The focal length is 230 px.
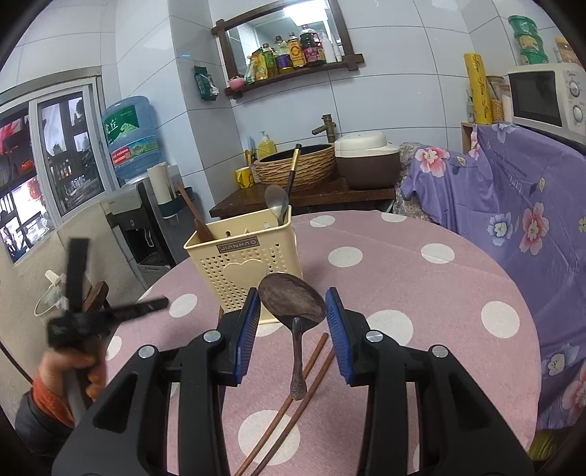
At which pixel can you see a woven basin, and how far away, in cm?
[316,168], 84.4 cm

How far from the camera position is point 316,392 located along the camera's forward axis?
8.32 inches

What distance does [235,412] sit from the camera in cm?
20.0

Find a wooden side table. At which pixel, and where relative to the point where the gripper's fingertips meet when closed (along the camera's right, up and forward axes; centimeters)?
(303, 197), offset (3.9, 18.1, 70.3)

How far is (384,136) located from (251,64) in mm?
815

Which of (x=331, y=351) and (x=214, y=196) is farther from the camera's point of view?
(x=214, y=196)

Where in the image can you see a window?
(55,164)

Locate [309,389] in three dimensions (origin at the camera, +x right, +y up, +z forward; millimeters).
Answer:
(19, -175, 215)

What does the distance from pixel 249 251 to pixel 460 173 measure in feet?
2.46

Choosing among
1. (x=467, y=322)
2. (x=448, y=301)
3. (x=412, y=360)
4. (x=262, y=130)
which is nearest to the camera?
(x=412, y=360)

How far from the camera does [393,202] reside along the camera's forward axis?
2.458ft

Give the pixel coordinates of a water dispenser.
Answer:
(128, 216)

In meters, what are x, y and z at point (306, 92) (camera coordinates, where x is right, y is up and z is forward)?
(0.069, 0.767, 1.025)

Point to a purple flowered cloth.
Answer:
(513, 204)

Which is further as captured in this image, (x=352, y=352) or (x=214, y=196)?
(x=214, y=196)

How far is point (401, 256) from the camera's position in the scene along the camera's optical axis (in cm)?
39.3

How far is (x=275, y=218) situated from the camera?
32.0 centimetres

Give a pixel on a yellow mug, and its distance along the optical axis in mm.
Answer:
(244, 177), 1175 mm

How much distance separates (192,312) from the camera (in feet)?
1.27

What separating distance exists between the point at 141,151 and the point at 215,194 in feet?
1.42

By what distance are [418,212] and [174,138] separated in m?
1.11

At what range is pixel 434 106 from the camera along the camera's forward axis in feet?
2.83

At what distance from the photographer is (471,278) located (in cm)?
28.4
